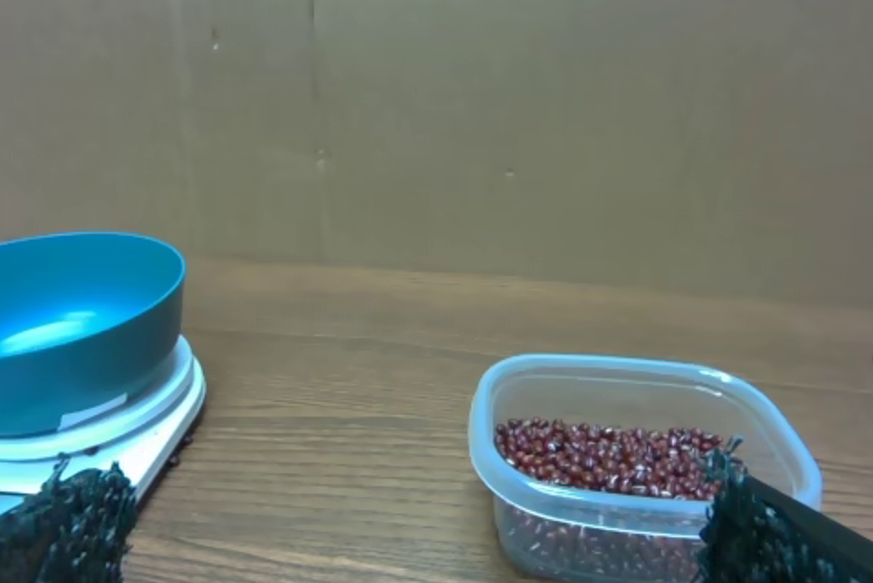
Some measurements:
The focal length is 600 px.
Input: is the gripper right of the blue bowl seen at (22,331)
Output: Yep.
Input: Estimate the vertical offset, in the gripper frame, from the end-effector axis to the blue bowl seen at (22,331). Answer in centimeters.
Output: The gripper should go 12.5 cm down.
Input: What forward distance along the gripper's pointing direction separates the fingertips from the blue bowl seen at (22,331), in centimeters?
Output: That'd be 27.8 cm.
